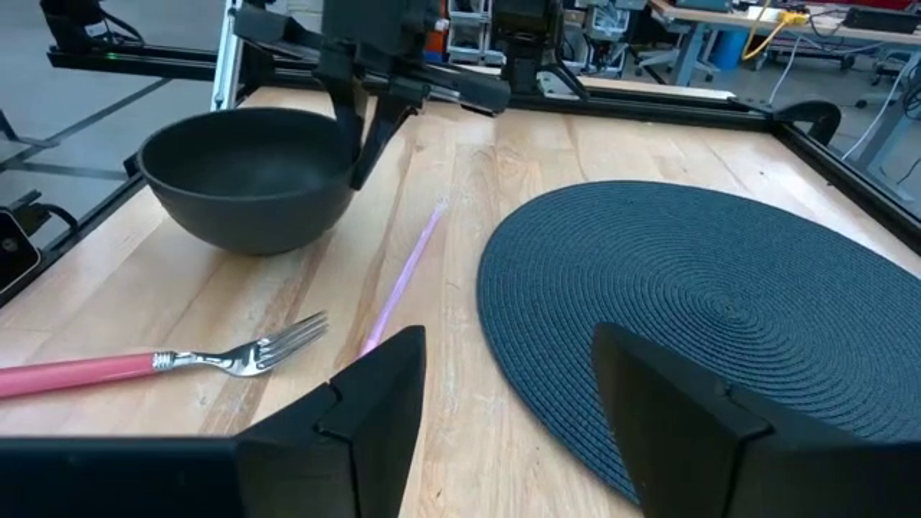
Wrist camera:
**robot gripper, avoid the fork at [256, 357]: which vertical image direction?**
up

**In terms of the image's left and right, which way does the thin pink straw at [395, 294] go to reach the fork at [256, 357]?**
left

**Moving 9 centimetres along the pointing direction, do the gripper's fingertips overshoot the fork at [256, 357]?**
no

